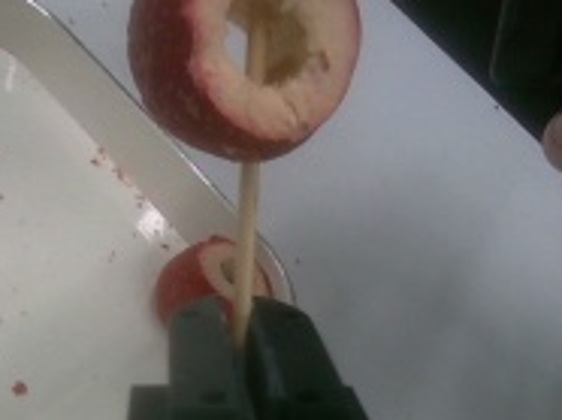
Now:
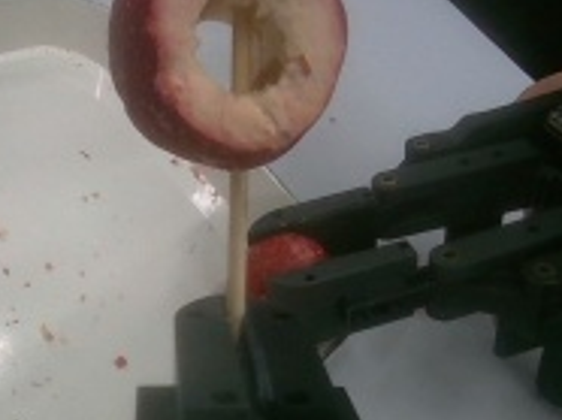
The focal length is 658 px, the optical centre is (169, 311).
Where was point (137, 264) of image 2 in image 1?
[46, 275]
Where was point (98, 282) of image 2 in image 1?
out of view
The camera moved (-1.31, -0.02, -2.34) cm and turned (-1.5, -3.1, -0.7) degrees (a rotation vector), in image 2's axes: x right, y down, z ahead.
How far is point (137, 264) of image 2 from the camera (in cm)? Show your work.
Same point in image 1: (46, 275)
Lens distortion: small
Corrected for the turn = (46, 275) rotated by (1.5, 3.1, 0.7) degrees = (83, 257)
Shift in x = 83 - 137 = -54 px
Pixels from centre = 83 - 169 = -86 px
Depth = (focal length * move right - pixels from centre * move ahead) / shift = (658 * (-1.31) - (-86) * (-2.34)) / (-54) = (-861.98 - 201.24) / (-54) = -1063.22 / (-54) = 19.7 cm
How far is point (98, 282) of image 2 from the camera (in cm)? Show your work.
Same point in image 1: out of view, so can't triangulate
Depth by eye ~ 18.4 cm
